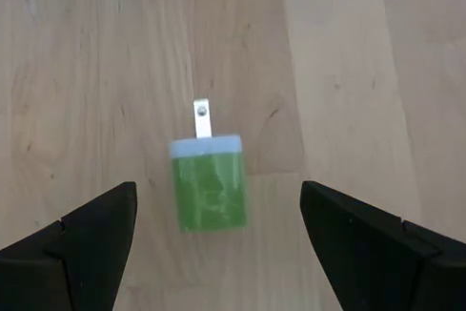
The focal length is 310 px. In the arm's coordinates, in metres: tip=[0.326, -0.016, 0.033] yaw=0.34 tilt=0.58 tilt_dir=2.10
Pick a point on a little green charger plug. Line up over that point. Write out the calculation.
Little green charger plug: at (211, 182)
Where the gripper would land: (217, 193)
Gap right in the picture ≈ -0.003 m
Gap up in the picture ≈ 0.004 m
Picture right, in the arm's axes = (cos(yaw), sin(yaw)) = (cos(0.34), sin(0.34)) = (0.943, 0.333)
Picture up, in the arm's axes = (-sin(yaw), cos(yaw)) = (-0.333, 0.943)
Move = gap right × picture right + gap up × picture up = -0.003 × (0.943, 0.333) + 0.004 × (-0.333, 0.943) = (-0.004, 0.003) m
New position = tip + move = (0.326, -0.016) + (-0.004, 0.003) = (0.322, -0.013) m
Length of the move = √((-0.004)² + 0.003²) = 0.005 m
Lined up before moving (within 0.02 m)? 0.005 < 0.02, so yes
